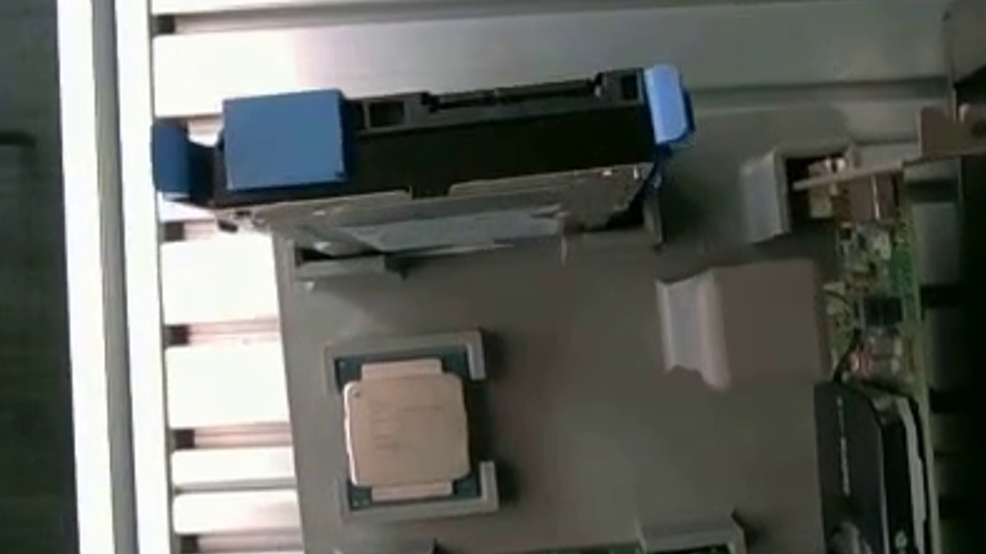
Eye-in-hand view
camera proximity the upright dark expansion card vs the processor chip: the upright dark expansion card
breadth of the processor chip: 0.045 m
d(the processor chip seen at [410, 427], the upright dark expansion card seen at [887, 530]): 0.162 m
